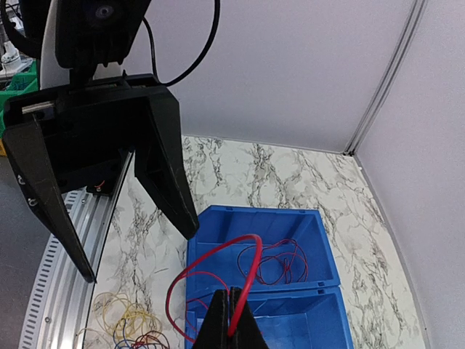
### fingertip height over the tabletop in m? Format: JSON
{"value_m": 0.348}

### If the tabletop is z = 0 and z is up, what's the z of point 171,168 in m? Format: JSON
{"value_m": 0.358}

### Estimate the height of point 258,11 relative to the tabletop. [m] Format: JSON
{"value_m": 0.369}

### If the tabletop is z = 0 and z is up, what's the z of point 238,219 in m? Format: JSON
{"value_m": 0.095}

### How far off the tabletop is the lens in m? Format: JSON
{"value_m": 0.449}

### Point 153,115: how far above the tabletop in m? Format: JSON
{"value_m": 0.373}

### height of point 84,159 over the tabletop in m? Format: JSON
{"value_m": 0.340}

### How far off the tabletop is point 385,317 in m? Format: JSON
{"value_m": 0.000}

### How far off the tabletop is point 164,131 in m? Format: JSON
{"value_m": 0.367}

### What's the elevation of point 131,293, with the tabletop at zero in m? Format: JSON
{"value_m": 0.000}

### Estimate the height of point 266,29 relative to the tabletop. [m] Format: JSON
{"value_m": 0.324}

